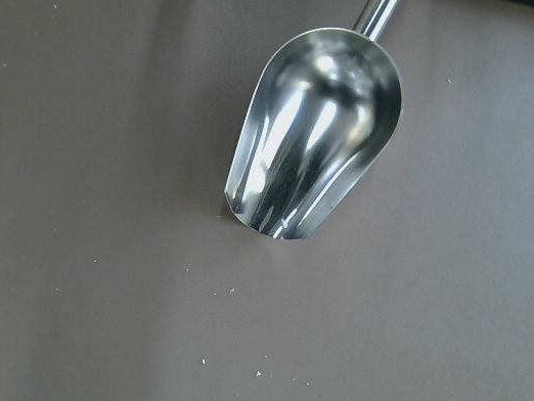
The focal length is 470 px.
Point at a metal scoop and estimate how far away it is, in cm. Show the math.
Pixel: (314, 132)
Endpoints: (275, 237), (363, 8)
Size in the image = √((363 - 275)² + (237 - 8)²) = 245 px
True size ≈ 16.8 cm
Distance = focal length · true size / size in the image = 470 · 16.8 / 245 = 32.2 cm
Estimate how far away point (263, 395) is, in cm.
34.7
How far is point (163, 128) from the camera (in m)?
0.351
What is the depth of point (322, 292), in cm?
35.2
